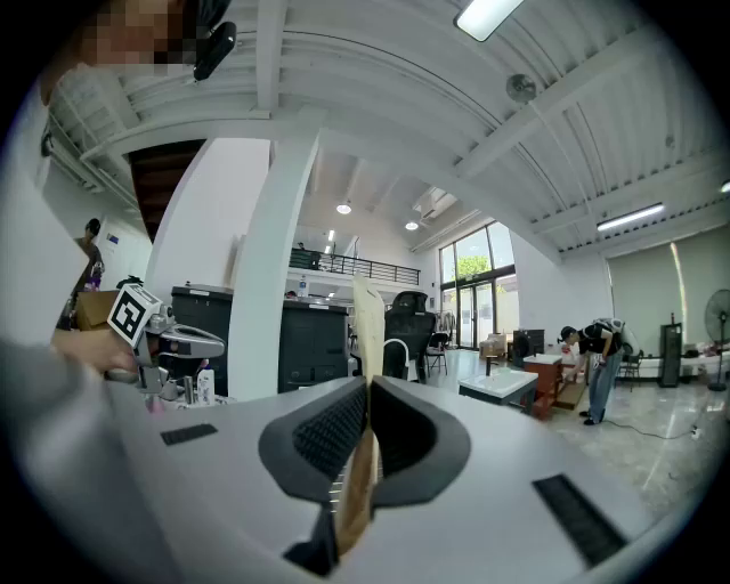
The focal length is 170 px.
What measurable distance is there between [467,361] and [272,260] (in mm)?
4796

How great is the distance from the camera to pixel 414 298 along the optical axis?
4.170ft

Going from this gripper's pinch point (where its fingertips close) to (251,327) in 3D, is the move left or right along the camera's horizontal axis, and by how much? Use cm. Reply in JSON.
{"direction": "left", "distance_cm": 54.7}

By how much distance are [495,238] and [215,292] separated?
6.420 meters

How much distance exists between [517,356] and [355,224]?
22.214 ft

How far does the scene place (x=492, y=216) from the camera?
74.22 inches

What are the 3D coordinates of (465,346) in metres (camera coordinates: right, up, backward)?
(3.317, -1.875, -5.278)

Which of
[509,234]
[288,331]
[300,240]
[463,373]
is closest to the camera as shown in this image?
[288,331]

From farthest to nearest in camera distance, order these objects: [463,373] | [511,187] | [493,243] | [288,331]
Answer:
1. [493,243]
2. [463,373]
3. [511,187]
4. [288,331]

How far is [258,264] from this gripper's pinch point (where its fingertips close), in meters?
0.866

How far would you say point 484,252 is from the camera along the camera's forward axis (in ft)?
16.438

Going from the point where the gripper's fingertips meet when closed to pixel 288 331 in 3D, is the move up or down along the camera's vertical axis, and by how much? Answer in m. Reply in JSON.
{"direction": "down", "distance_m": 0.207}

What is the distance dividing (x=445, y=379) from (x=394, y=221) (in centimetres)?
639.0

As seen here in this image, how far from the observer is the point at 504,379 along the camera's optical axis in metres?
1.135

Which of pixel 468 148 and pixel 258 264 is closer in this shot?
pixel 258 264

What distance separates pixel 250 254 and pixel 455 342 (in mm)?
6477

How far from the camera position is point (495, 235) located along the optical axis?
459.0cm

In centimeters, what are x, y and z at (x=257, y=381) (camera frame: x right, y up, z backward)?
(-53.8, -43.8, -69.4)

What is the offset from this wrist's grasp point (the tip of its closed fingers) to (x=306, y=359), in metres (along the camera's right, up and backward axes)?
(-0.404, -0.401, -0.953)

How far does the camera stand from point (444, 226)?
19.361 ft

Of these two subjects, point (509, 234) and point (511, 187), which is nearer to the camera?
point (511, 187)

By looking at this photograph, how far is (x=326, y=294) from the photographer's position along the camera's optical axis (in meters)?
6.775

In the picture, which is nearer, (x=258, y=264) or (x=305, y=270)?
(x=258, y=264)

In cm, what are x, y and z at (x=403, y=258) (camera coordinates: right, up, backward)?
(154.8, 146.6, -752.5)

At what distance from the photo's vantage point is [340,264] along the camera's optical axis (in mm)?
6883

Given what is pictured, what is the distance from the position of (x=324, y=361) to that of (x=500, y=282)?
5.415 m

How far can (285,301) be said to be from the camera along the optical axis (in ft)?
3.364
